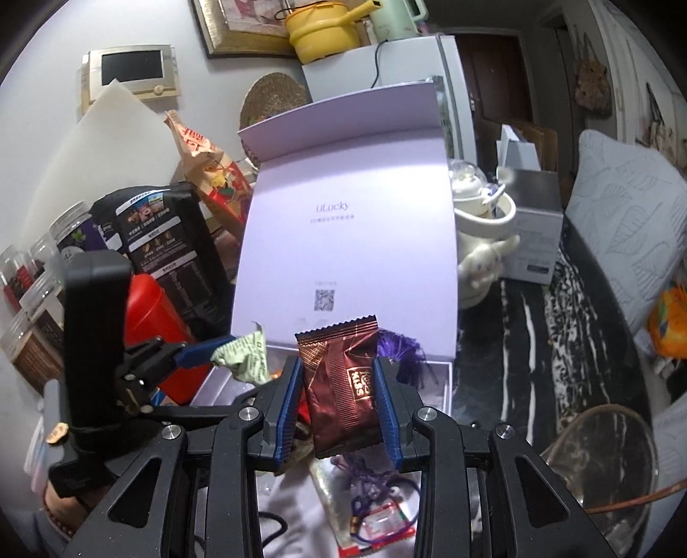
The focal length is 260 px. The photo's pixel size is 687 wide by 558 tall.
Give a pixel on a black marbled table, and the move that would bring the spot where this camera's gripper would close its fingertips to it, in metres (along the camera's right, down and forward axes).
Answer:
(528,344), offset (0.208, 0.019, 0.102)

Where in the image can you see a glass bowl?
[601, 455]

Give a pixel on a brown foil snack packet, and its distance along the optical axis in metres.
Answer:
[341,386], 0.111 metres

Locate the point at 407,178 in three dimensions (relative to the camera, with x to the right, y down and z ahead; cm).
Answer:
(6.4, -10.5, 22.1)

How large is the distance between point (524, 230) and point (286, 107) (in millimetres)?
544

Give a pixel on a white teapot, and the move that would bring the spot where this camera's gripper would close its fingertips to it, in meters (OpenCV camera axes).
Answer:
(481, 232), offset (0.127, -0.091, 0.078)

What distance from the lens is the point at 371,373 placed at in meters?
0.114

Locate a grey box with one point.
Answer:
[537,223]

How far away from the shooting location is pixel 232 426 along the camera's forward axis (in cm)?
7.0

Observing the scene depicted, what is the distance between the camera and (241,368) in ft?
0.588

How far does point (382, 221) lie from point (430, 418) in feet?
0.596

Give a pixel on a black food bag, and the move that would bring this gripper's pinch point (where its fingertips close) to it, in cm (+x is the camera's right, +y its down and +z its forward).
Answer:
[168,245], offset (-21.5, -9.6, 15.0)

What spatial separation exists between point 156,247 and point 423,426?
1.132ft

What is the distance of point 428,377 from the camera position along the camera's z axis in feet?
0.652

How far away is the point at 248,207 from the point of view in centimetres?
30.6

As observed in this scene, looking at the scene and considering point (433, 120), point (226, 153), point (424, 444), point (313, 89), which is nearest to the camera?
point (424, 444)

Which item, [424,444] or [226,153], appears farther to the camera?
[226,153]

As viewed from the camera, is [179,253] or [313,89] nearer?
[179,253]

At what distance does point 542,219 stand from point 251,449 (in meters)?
0.342

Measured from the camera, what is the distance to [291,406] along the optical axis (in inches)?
3.54

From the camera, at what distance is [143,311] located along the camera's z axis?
222 mm

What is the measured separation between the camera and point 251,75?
57.2 cm

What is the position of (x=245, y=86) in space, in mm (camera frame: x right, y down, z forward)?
(-271, -604, 564)
